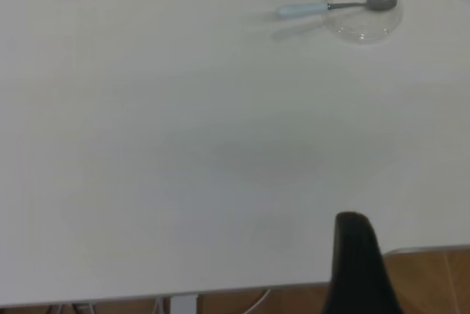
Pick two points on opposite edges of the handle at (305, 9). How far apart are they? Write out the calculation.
Real size: about 5.8 cm
Endpoints: (277, 12), (327, 7)
Apparent size = sqrt((327 - 277)^2 + (12 - 7)^2) = 50 px
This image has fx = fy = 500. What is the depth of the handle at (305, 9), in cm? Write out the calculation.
Depth = focal length * real size / apparent size = 500 * 5.8 / 50 = 58.0 cm
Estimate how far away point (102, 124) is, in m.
0.523
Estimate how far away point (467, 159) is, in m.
0.497
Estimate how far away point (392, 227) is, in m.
0.472
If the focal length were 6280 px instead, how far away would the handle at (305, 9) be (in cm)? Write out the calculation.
Depth = focal length * real size / apparent size = 6280 * 5.8 / 50 = 728.5 cm
